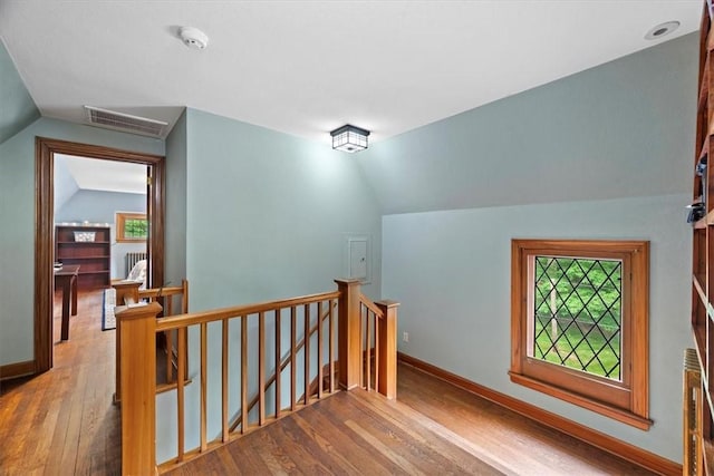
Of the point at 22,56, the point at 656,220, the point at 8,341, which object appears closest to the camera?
the point at 22,56

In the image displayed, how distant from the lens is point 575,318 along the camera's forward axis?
9.70ft

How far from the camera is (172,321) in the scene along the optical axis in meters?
1.67

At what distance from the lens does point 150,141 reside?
3410 millimetres

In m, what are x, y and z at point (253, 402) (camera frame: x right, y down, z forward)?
(-0.96, 1.53, 2.91)

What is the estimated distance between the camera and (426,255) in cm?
411

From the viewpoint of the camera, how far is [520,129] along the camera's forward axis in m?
2.55

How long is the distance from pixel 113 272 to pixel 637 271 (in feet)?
32.3

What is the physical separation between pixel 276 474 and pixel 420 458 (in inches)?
31.4

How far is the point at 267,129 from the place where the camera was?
125 inches

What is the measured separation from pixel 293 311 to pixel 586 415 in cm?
270

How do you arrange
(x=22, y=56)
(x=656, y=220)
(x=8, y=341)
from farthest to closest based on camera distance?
(x=8, y=341), (x=656, y=220), (x=22, y=56)

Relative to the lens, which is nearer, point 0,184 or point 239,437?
point 239,437

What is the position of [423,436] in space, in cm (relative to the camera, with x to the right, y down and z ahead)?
(42, 125, 198)

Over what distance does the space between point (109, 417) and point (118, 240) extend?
7.11 metres

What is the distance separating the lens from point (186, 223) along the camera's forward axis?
105 inches

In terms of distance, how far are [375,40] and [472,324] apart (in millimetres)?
3065

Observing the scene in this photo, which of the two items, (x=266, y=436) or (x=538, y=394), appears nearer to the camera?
(x=266, y=436)

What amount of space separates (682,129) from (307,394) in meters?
3.00

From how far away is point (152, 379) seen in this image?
4.99 ft

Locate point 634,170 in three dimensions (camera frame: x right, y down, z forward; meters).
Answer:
(2.03, -0.50, 2.31)

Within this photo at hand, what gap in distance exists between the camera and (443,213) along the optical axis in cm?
391

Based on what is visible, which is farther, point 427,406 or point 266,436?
point 427,406
